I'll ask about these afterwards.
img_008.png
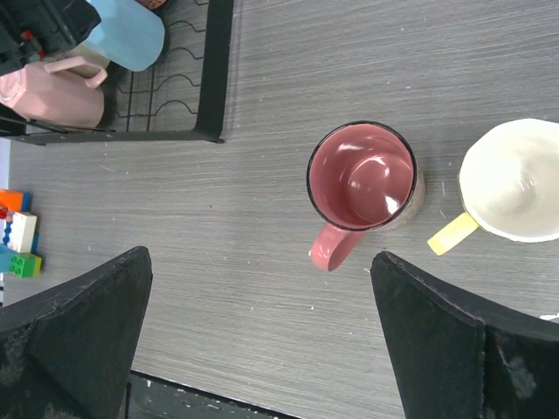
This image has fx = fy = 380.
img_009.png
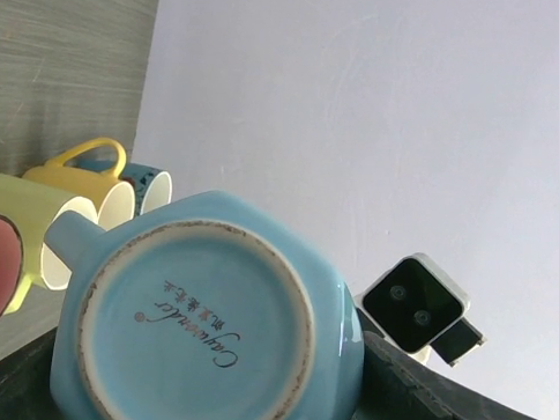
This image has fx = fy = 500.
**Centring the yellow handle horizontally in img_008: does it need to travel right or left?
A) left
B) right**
A

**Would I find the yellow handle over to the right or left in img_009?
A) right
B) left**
B

